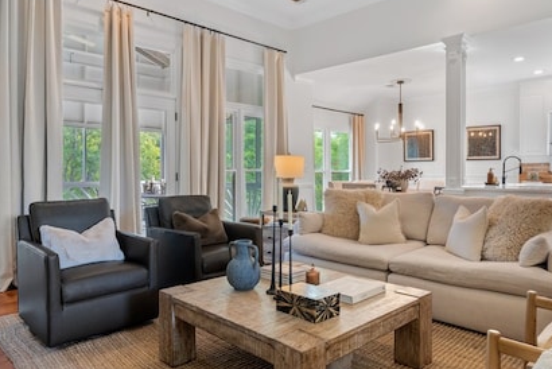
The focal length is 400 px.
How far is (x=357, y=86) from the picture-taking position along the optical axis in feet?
24.9

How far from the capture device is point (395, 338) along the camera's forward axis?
2434 millimetres

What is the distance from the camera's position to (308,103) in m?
6.84

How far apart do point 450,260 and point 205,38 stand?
395 centimetres

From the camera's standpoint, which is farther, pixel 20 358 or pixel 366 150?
pixel 366 150

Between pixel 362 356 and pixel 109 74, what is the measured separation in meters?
3.72

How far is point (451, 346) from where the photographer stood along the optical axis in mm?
2677

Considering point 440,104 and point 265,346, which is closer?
point 265,346

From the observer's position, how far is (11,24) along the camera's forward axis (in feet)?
12.0

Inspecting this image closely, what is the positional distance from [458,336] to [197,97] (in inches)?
153

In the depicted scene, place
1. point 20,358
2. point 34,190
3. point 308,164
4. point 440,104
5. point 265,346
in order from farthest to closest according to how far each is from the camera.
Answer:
point 440,104, point 308,164, point 34,190, point 20,358, point 265,346

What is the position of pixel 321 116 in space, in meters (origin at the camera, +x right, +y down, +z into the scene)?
(0.95, -1.45, 8.49)

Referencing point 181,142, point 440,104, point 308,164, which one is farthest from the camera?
point 440,104

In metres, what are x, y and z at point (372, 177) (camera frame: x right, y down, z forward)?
(2.26, -0.19, 9.52)

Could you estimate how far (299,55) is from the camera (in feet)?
21.1

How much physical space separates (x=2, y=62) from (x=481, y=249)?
442 centimetres

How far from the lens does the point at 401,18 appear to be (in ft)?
16.7

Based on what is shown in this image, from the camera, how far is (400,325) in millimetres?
2194

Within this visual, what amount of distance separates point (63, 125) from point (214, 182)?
6.23 ft

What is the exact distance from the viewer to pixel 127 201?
177 inches

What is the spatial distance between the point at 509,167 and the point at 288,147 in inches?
171

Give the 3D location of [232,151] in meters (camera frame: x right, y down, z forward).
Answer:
(-0.65, -0.50, 5.97)

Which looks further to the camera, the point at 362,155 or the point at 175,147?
the point at 362,155
